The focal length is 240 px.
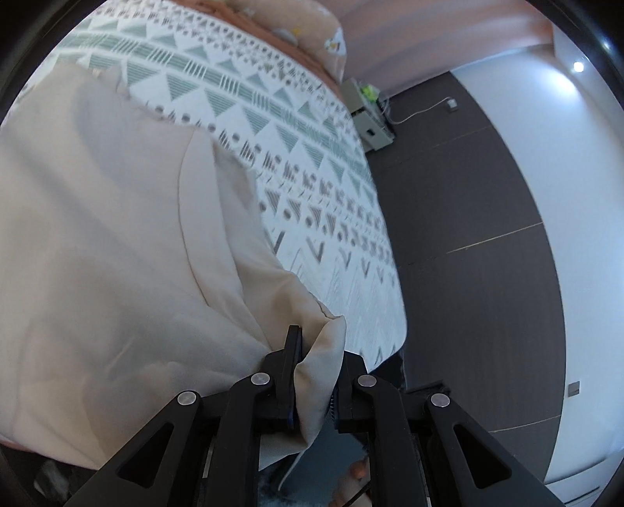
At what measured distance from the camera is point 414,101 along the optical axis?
4.631 ft

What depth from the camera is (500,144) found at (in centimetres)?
104.0

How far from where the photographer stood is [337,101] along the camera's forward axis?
28.73 inches

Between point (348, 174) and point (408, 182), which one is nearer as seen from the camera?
point (348, 174)

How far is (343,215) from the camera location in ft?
1.678

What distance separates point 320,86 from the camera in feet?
2.138

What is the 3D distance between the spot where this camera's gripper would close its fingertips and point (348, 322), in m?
0.314

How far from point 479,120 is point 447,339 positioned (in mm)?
1513

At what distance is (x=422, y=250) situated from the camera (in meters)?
1.415

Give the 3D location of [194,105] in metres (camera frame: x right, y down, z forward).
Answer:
(-0.189, -0.260, 0.276)

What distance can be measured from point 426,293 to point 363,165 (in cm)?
98.6

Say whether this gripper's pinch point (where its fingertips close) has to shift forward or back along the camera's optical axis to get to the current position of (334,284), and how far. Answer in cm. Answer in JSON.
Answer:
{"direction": "forward", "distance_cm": 28.0}

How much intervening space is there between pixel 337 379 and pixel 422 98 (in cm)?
206.5

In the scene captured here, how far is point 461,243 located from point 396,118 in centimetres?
108.6

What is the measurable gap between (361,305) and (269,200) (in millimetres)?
277

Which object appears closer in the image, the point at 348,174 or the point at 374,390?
the point at 374,390

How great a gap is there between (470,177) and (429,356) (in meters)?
1.175

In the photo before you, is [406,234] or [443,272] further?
[406,234]

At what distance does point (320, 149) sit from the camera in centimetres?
53.0

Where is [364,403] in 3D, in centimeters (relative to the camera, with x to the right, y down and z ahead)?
(1.7, 4.5, 7.1)

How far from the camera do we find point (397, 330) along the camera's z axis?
608 mm

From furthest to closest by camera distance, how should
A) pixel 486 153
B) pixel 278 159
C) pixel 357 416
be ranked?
1. pixel 486 153
2. pixel 278 159
3. pixel 357 416

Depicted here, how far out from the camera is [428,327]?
1.341m

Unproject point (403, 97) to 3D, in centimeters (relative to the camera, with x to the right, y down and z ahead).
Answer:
(72.5, -139.2, 146.8)

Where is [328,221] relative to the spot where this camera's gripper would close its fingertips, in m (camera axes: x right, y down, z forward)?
(0.029, -0.125, 0.319)

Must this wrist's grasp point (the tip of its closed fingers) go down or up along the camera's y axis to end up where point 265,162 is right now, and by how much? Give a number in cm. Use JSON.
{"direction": "up", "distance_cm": 21.5}

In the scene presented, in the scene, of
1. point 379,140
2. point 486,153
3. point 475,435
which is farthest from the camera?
point 379,140
